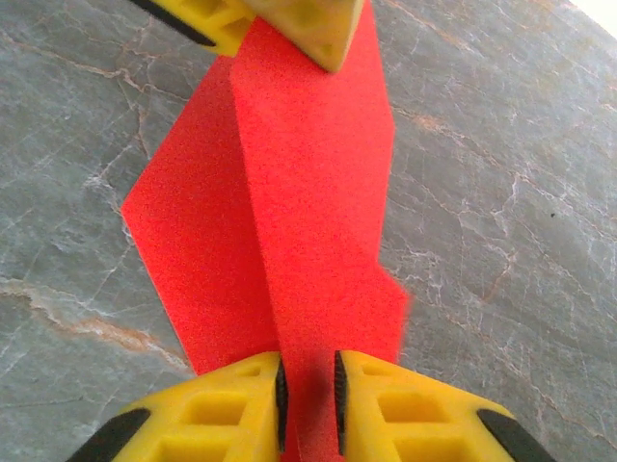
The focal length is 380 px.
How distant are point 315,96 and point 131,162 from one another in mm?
77

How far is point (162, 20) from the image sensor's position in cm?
9.4

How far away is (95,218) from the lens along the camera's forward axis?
12.3cm

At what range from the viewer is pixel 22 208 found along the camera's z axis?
117 mm

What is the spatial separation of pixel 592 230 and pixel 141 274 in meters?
0.24

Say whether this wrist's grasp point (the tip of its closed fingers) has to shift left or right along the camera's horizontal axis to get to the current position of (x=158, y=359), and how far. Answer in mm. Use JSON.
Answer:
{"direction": "left", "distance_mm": 46}

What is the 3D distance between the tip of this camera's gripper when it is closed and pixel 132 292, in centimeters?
6.3

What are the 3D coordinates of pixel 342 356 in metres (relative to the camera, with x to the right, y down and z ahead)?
(0.007, 0.029, 0.086)

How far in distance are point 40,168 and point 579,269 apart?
24.6 cm

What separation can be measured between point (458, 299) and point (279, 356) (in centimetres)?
10.1

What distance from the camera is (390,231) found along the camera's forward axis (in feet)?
0.54

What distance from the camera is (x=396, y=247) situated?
0.528 ft

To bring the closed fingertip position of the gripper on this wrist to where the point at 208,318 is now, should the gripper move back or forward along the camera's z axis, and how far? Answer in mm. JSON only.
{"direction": "forward", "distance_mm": 25}

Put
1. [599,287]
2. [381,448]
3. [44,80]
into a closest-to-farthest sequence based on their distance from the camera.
[381,448] < [44,80] < [599,287]

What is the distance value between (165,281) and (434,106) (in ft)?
0.58

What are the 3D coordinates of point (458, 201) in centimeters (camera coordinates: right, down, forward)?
(7.3, -1.3, 18.8)

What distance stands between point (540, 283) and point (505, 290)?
0.03m

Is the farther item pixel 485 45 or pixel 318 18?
pixel 485 45

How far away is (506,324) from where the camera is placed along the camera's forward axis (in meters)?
0.16

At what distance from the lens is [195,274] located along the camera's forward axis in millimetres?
122

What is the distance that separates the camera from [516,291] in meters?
0.17

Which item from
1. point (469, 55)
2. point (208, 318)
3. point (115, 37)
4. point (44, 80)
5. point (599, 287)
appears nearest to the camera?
point (208, 318)

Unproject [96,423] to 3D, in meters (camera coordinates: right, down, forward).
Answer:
(-0.058, 0.053, 0.100)

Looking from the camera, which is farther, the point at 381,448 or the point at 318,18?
the point at 318,18

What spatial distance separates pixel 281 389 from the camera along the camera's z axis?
84mm

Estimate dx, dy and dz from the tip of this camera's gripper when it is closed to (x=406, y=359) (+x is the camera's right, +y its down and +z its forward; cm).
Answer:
(3.4, 1.3, 4.5)
